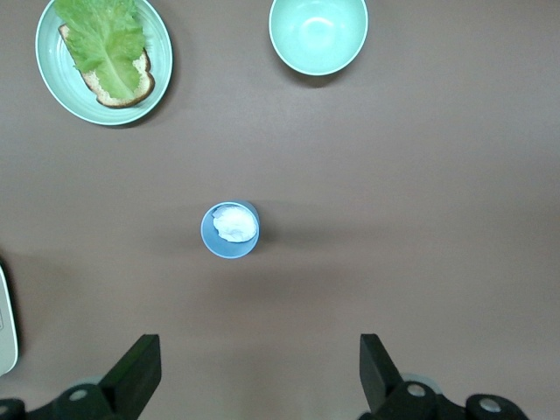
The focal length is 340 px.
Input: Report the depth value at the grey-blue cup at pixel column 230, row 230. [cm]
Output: It's 51.0 cm away.
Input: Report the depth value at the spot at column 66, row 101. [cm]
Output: It's 50.7 cm away.
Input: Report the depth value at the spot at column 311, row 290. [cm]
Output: It's 58.1 cm away.
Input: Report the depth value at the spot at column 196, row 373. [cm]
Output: It's 61.3 cm away.
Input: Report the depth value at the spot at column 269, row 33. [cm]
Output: It's 50.6 cm away.
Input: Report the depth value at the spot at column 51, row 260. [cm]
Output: It's 57.3 cm away.
